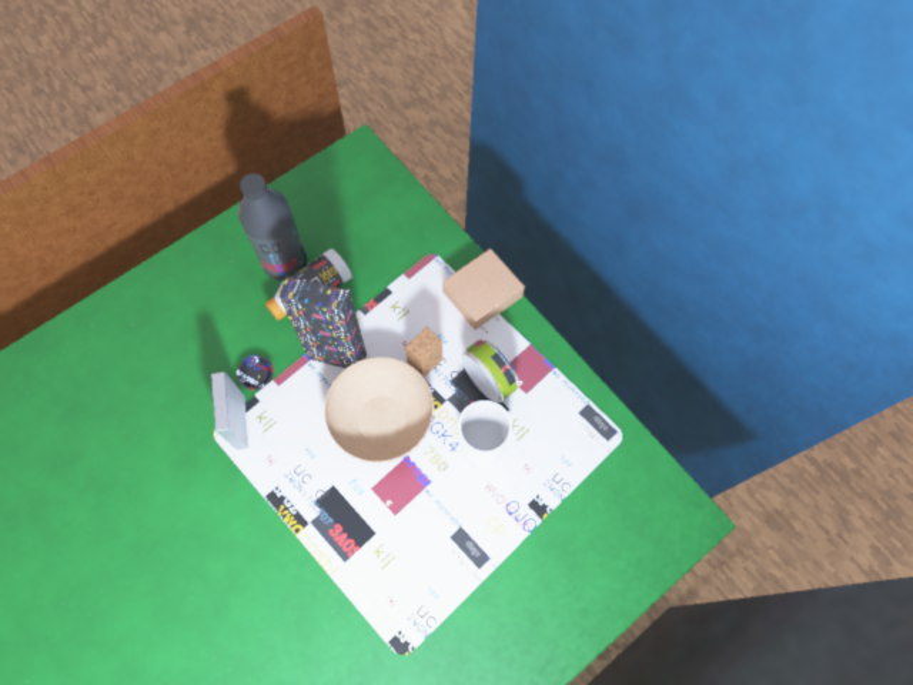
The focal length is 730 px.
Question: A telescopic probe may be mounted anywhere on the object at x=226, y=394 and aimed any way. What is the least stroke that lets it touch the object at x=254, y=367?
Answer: 0.7cm

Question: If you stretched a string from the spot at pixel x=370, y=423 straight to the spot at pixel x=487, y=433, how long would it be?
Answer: 15.8cm

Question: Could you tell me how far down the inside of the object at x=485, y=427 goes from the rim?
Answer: 7.1cm

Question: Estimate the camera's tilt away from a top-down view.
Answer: 22°

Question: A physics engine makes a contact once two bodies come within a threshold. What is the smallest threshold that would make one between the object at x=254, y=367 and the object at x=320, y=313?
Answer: 4.8cm

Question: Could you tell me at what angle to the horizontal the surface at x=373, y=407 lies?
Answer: 1°

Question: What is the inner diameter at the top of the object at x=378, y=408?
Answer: 13.8cm

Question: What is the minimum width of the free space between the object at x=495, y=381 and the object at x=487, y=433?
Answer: 1.7cm

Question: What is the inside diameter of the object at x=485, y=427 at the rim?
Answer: 6.1cm

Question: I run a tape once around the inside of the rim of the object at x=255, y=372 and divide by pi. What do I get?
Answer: 4.4cm

